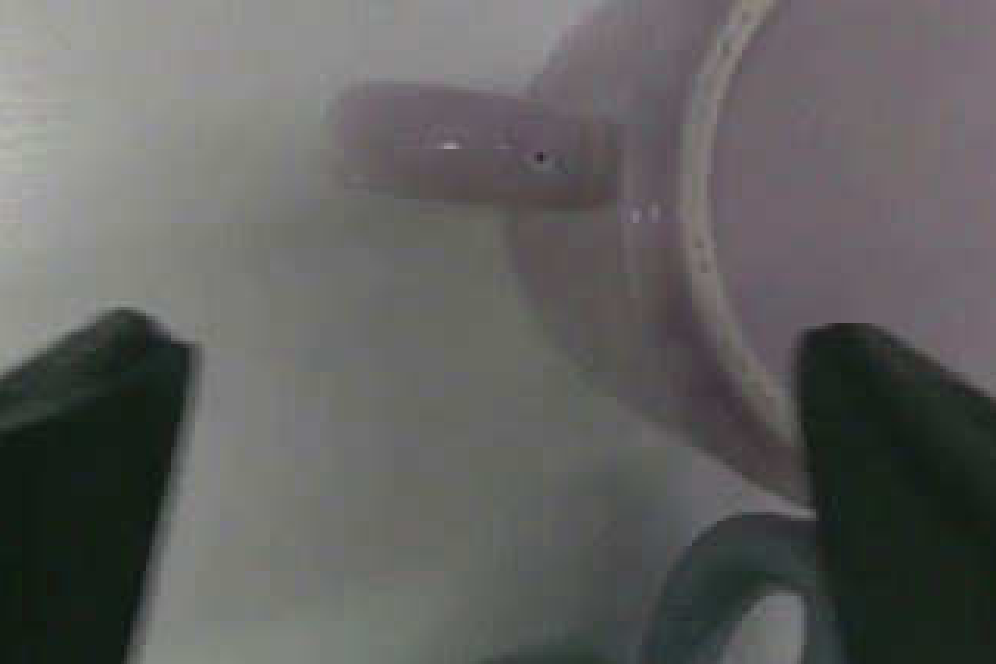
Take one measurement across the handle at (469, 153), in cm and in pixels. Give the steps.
Actual size ≈ 2.1 cm
Edges: (465, 199), (475, 94)
Size in the image = √((475 - 465)² + (199 - 94)²) = 105 px
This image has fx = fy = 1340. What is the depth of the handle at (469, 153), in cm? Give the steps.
Depth = focal length · actual size / size in the image = 1340 · 2.1 / 105 = 26.8 cm
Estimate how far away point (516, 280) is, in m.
0.272
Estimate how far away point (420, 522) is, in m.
0.265
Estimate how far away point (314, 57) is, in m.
0.260
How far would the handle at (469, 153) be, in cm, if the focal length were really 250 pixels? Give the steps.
Depth = focal length · actual size / size in the image = 250 · 2.1 / 105 = 5.0 cm
